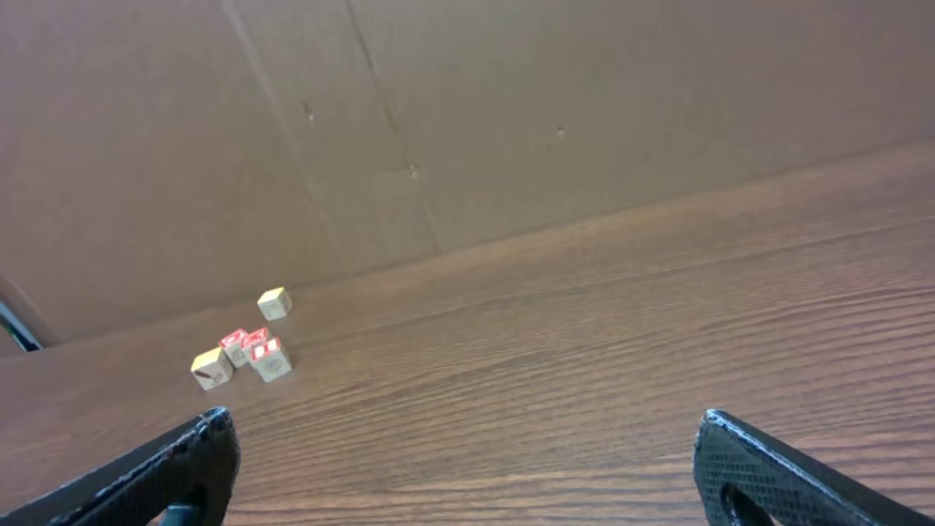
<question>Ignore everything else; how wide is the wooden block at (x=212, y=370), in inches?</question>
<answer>1.5 inches</answer>
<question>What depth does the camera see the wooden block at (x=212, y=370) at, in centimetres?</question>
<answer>51.6 centimetres</answer>
